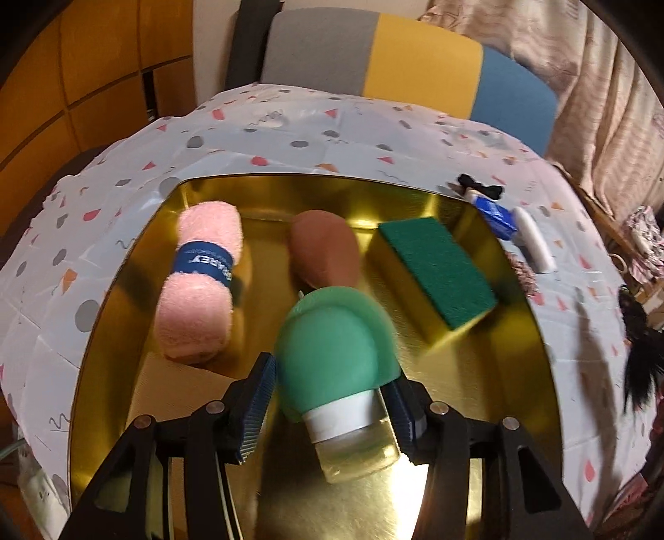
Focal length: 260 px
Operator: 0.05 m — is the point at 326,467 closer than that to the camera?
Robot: no
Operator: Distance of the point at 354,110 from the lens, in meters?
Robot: 0.430 m
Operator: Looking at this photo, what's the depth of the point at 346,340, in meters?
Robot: 0.105 m
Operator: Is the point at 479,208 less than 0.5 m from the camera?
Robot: yes
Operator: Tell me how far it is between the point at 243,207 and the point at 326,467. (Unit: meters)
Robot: 0.211 m
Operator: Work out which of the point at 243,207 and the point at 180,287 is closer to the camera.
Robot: the point at 180,287
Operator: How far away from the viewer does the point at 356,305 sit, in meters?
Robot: 0.114 m
